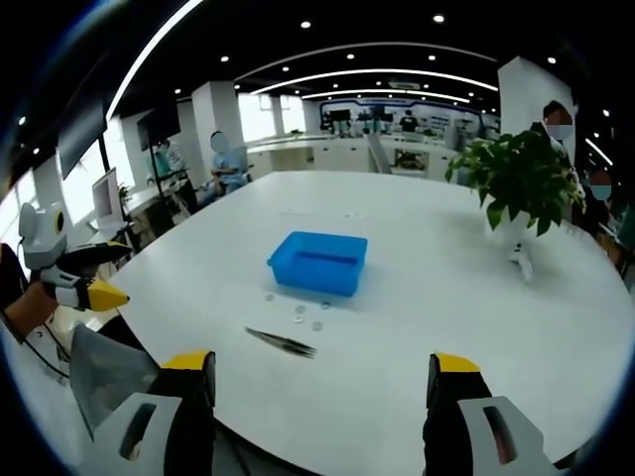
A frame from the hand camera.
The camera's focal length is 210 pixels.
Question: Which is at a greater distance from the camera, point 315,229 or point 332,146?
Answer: point 332,146

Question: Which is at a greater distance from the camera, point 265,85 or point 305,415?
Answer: point 265,85

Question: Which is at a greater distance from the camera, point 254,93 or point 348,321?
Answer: point 254,93

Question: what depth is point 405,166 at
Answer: 4.25 m

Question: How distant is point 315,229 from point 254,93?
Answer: 5.85 m

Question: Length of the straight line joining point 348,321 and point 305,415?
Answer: 0.16 m

